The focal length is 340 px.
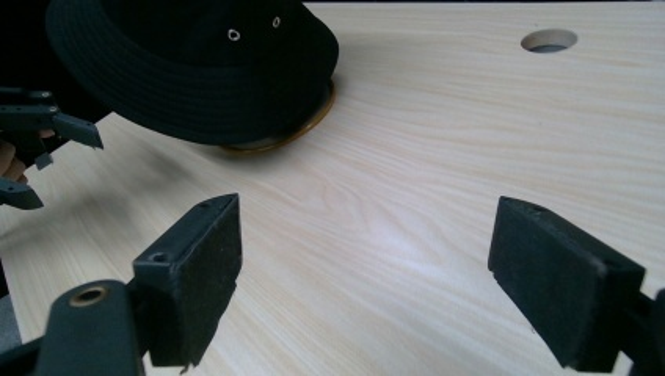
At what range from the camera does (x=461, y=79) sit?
347 mm

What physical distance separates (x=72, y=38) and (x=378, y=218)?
1.033 ft

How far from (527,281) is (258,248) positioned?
22.3 centimetres

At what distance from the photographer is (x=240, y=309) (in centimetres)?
24.3

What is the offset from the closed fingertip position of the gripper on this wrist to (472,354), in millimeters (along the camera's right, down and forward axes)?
(66, 83, 68)

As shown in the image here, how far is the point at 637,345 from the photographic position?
0.061 m

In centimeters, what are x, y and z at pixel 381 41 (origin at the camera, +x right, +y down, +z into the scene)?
(6.7, -19.8, 45.9)

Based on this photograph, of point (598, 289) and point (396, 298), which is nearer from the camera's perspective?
point (598, 289)

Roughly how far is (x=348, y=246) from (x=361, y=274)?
0.084ft

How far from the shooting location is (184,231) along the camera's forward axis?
0.075 m

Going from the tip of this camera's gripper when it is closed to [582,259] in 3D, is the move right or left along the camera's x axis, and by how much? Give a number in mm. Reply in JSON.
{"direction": "right", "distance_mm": 41}

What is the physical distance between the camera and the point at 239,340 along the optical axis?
8.95 inches

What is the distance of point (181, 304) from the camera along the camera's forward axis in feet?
0.211

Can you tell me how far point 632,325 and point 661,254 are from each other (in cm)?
17.7

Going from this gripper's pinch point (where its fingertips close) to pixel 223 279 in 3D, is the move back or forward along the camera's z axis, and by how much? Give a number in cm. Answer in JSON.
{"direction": "back", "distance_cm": 3.0}

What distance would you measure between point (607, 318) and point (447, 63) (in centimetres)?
35.7

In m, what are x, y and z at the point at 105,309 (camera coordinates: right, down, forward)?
(-0.038, 0.020, 0.056)

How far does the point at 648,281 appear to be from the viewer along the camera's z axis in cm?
18.0

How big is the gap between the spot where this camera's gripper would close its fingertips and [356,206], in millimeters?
163

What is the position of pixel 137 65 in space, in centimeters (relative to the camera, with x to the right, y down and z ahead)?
(-16.7, -10.6, 29.1)

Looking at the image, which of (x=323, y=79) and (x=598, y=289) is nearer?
(x=598, y=289)

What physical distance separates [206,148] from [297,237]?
7.95 inches

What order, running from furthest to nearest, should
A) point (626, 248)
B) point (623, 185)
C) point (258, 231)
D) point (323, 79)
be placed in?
point (323, 79)
point (258, 231)
point (623, 185)
point (626, 248)

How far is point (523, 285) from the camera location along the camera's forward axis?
85 millimetres

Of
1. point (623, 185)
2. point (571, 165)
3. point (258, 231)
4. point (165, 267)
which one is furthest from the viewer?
point (258, 231)

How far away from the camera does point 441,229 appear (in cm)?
23.7

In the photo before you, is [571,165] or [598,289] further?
[571,165]
